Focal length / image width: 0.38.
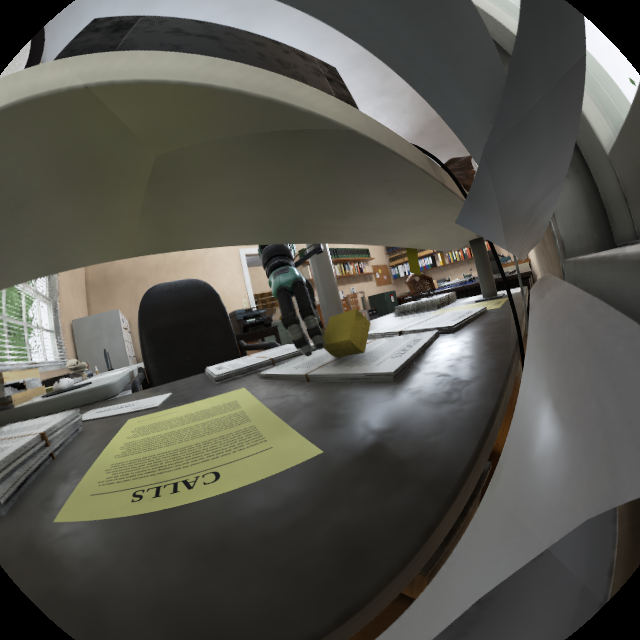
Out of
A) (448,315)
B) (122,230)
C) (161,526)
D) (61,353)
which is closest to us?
(161,526)

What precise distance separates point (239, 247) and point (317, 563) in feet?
13.63

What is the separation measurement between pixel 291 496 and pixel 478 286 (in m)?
1.46

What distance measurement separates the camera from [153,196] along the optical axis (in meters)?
0.16

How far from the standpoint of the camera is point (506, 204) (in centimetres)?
2.2

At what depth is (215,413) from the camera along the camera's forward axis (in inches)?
10.85

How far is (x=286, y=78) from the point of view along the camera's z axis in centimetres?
11.6

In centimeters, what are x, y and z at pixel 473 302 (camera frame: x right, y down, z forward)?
(58.4, -6.7, 79.7)

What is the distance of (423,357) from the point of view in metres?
0.31

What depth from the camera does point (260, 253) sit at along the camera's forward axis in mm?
550

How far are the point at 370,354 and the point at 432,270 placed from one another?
6013mm

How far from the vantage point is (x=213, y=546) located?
69mm

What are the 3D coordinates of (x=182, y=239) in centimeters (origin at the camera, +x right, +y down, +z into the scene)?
(-18.0, -10.5, 27.1)

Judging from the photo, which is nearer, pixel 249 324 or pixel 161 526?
pixel 161 526

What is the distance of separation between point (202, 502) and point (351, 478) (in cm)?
9.0

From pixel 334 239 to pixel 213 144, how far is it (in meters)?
0.35

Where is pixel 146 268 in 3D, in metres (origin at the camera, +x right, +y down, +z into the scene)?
(-2.470, -0.733, 2.795)

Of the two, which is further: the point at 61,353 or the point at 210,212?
the point at 61,353

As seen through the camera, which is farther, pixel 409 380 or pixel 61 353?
pixel 61 353

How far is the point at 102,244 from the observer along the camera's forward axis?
190 millimetres

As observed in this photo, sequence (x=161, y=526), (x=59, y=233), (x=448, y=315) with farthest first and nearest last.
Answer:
(x=448, y=315) → (x=59, y=233) → (x=161, y=526)

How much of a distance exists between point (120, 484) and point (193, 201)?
0.861 ft

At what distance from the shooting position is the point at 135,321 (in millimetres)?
2641
